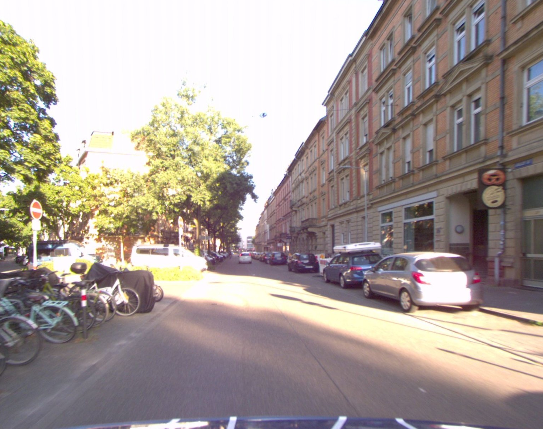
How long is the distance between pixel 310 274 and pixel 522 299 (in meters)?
13.1

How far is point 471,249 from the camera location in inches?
618

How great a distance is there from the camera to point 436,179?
15962mm

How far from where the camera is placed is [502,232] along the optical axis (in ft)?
40.5

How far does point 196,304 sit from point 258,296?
8.05 feet

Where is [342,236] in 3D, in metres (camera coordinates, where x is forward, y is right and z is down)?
(30.20, 6.10, 2.13)

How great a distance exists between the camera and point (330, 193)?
33797mm

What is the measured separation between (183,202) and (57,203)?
15.0 meters

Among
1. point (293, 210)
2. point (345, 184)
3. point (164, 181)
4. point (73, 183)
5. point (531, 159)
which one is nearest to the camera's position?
point (531, 159)

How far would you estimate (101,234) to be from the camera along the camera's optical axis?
3768 centimetres

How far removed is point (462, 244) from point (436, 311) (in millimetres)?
7832

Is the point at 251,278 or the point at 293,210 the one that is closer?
the point at 251,278

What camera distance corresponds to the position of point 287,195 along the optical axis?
6102cm

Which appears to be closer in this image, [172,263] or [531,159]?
[531,159]

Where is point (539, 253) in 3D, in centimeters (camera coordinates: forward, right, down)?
(1127, 833, 132)

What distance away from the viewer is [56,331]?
17.0 feet

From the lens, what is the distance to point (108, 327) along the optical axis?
670 cm

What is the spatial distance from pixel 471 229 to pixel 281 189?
181 feet

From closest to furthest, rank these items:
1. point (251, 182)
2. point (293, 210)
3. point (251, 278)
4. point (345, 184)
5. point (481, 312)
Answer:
point (481, 312) → point (251, 278) → point (251, 182) → point (345, 184) → point (293, 210)

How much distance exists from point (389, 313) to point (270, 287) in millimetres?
6197

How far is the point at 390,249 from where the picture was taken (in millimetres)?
22236

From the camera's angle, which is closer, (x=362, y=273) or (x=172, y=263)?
(x=362, y=273)

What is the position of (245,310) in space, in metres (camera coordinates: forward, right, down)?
(8.86, -0.80, 2.71)
